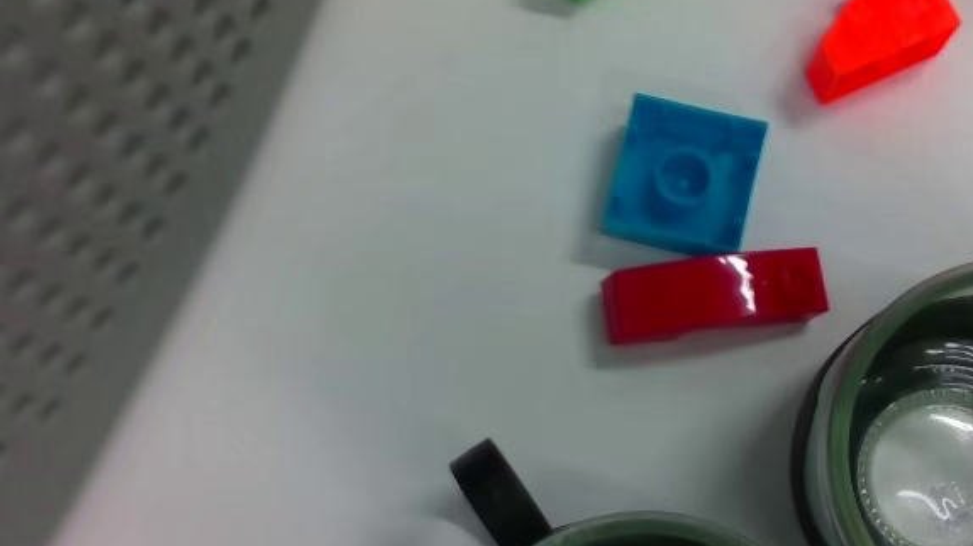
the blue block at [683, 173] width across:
1.3in
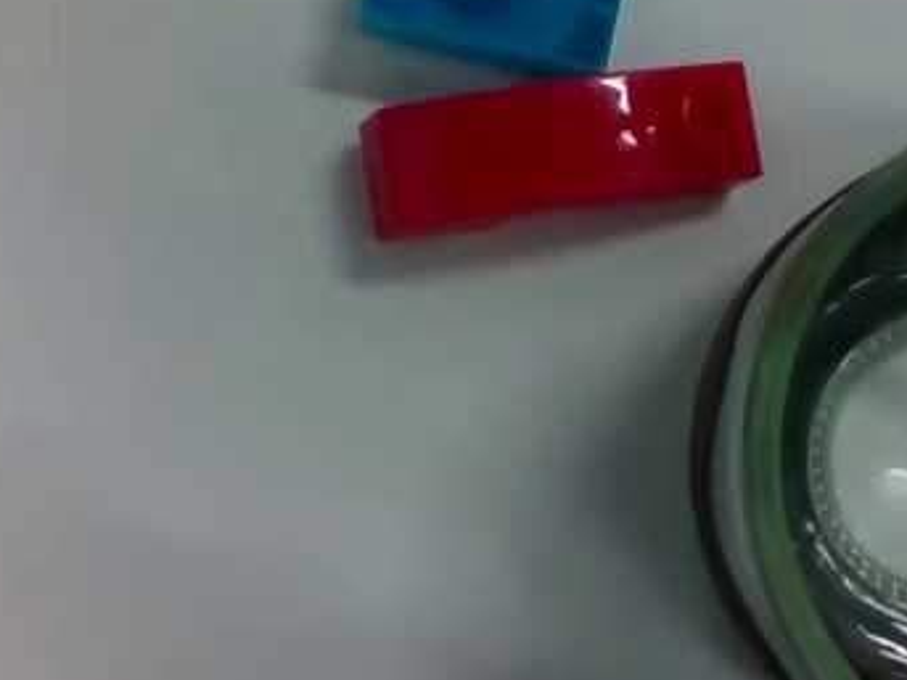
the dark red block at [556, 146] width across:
0.7in
